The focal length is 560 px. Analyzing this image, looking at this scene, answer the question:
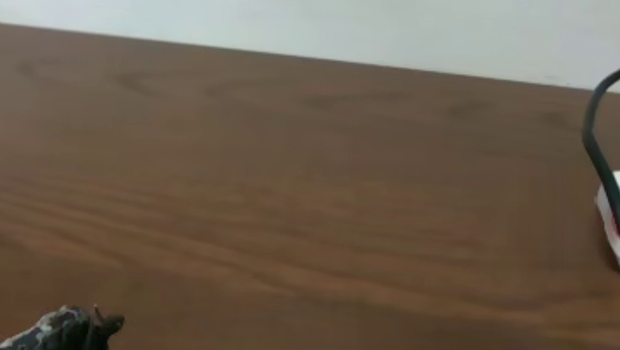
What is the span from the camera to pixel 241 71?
23.04 inches

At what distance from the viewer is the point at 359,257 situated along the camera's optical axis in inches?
13.86

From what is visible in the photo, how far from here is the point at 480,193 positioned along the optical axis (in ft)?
1.318

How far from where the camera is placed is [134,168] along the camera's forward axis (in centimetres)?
43.8

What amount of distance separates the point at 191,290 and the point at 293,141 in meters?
0.172

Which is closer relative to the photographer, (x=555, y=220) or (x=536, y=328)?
(x=536, y=328)

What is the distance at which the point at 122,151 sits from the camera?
0.459 m

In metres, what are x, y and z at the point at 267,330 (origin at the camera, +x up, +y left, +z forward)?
(-0.082, 0.022, 0.307)

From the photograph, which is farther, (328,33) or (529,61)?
(328,33)

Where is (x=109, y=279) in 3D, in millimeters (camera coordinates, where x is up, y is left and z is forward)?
(-60, 115, 343)

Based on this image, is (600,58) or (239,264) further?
(600,58)

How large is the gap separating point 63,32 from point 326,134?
1.279 ft

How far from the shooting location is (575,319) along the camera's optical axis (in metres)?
0.303

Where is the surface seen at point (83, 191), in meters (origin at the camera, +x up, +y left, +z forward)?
(-0.011, 0.158, 0.416)

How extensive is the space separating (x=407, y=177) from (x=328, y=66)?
0.214 meters

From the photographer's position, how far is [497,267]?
33.9 cm

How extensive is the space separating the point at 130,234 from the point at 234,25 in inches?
12.74

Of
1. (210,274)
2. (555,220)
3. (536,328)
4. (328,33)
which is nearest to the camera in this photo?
(536,328)

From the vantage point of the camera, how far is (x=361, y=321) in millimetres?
310

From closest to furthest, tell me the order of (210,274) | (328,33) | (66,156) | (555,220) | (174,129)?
(210,274) < (555,220) < (66,156) < (174,129) < (328,33)

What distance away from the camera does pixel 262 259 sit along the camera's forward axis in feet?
1.160

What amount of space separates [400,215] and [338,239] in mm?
49

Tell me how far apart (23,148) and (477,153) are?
0.362 metres
